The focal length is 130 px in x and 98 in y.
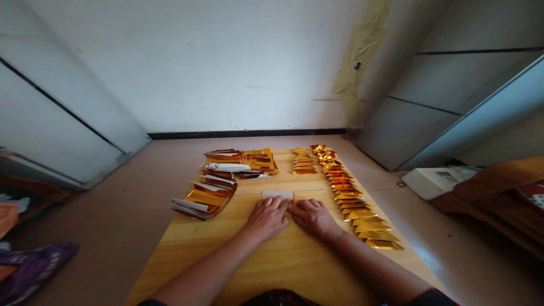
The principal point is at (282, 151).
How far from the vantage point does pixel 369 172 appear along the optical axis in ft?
4.229

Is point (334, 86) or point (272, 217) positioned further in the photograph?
point (334, 86)

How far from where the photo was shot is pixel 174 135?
163.5 cm

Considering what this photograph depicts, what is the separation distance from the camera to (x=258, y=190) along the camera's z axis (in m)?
0.451

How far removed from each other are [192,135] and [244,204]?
167.8cm

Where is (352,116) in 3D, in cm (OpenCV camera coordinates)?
(84.1, -56.3, 161.5)

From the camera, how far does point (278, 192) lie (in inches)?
17.69

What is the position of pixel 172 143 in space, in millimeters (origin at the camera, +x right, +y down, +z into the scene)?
(-1494, -132, 1824)

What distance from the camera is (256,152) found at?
1.901 feet

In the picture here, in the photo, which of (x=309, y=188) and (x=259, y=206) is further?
(x=309, y=188)

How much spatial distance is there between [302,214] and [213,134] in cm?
166.6

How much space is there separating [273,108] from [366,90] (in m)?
0.952

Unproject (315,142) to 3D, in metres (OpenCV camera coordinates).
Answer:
(0.394, -0.144, 1.611)

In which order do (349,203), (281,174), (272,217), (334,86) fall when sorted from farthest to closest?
(334,86) > (281,174) > (349,203) > (272,217)

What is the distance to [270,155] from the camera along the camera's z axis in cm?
56.4

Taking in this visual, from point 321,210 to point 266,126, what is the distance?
1.471 metres

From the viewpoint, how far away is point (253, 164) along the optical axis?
0.576 meters

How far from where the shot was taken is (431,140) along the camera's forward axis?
3.172 feet

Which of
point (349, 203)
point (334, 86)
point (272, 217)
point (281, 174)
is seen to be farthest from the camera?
point (334, 86)

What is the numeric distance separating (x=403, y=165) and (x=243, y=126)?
66.75 inches

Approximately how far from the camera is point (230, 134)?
1730 mm

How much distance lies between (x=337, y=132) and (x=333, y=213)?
1688mm

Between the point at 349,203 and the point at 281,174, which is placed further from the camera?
the point at 281,174
